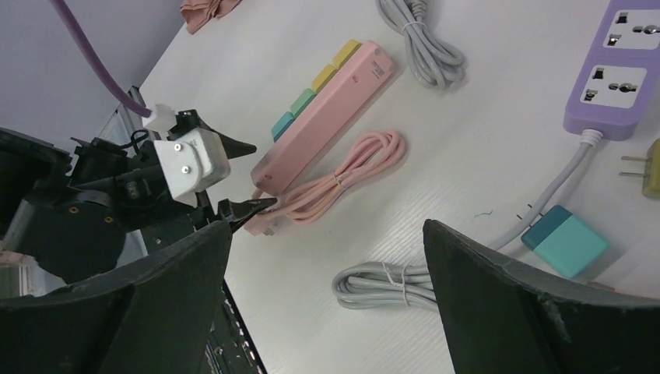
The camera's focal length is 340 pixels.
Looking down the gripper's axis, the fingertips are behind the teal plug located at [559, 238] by 5.2 centimeters.
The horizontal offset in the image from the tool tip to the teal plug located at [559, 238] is 18.2 centimeters to the right.
